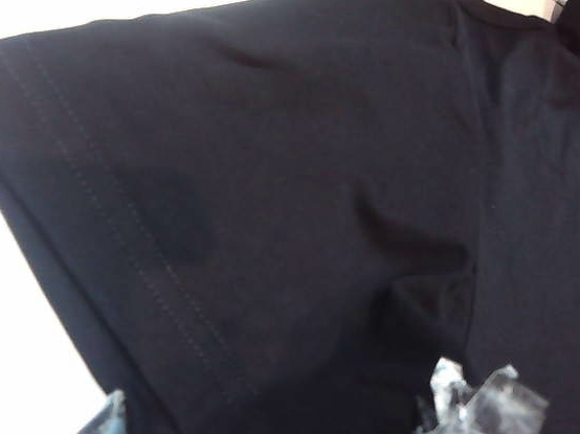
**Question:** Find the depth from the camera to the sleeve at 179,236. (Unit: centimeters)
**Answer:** About 12.1 centimeters

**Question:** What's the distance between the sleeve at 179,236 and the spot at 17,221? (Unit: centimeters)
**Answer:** About 3.5 centimeters

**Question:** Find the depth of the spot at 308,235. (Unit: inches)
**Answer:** About 5.6 inches

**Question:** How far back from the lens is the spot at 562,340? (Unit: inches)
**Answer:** About 8.0 inches

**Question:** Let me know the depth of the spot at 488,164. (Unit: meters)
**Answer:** About 0.205 meters

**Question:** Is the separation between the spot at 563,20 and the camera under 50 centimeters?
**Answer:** Yes

